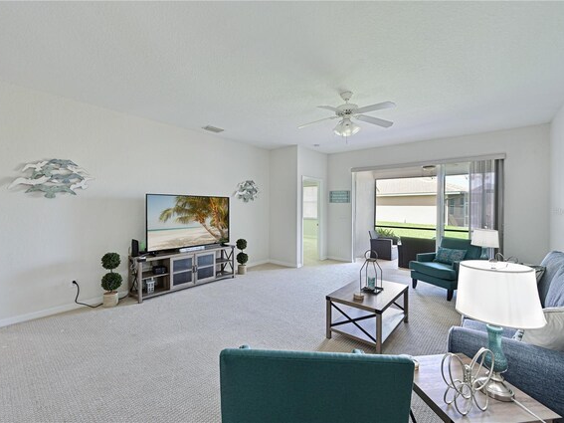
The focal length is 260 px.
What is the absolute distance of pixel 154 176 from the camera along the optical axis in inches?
161

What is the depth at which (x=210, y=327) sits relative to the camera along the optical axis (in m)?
2.82

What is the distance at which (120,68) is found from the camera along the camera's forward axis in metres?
2.46

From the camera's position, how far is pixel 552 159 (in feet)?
13.3

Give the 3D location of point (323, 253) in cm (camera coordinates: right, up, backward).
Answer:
(102, -104, -651)

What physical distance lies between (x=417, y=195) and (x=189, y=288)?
6.78 m

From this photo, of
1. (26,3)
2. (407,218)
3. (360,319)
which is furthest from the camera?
(407,218)

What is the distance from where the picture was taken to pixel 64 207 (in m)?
3.18

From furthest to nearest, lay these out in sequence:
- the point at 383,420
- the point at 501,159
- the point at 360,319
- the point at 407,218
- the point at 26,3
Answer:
the point at 407,218 > the point at 501,159 > the point at 360,319 > the point at 26,3 > the point at 383,420

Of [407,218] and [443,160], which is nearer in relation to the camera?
[443,160]

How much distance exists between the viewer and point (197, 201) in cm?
436

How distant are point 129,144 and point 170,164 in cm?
68

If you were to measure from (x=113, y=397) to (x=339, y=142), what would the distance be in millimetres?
5189

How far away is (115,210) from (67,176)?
2.36 feet

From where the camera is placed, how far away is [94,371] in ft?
6.64

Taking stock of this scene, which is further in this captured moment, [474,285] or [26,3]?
[26,3]

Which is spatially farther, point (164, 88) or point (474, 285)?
point (164, 88)

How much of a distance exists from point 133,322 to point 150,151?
8.25 ft

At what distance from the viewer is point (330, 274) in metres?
5.13

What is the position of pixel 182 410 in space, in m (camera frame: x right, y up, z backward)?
(-0.66, -1.31, -1.69)

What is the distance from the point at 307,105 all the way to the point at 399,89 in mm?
1079

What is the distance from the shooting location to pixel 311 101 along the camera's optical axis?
3.26m

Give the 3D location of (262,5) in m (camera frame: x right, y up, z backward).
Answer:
(-0.14, 1.37, -1.72)
